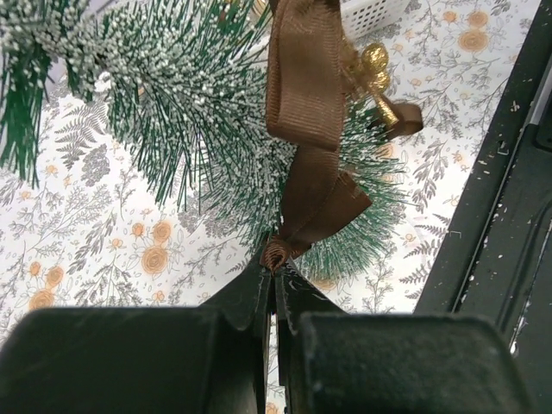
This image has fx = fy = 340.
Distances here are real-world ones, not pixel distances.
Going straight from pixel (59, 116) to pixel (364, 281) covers 58.2 centimetres.
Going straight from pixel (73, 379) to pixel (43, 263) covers 58.6 centimetres.
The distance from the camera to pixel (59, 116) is 59.0 centimetres.
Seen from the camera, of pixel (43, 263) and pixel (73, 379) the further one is pixel (43, 263).
